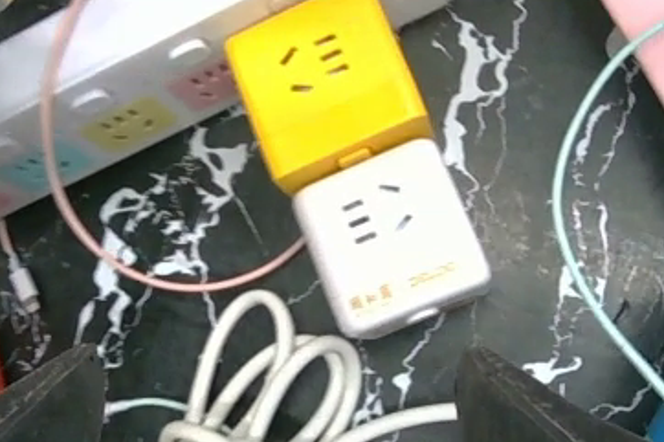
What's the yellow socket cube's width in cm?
5.8

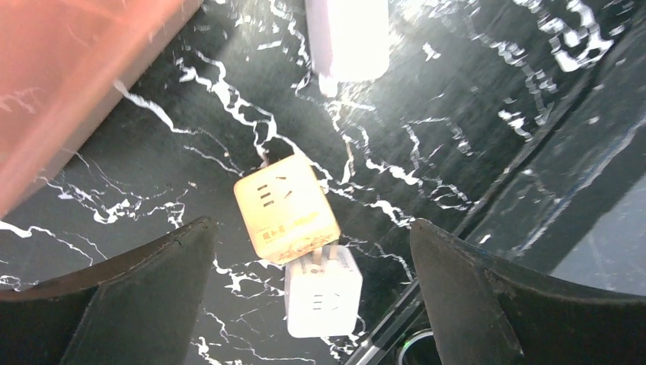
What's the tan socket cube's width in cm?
5.5

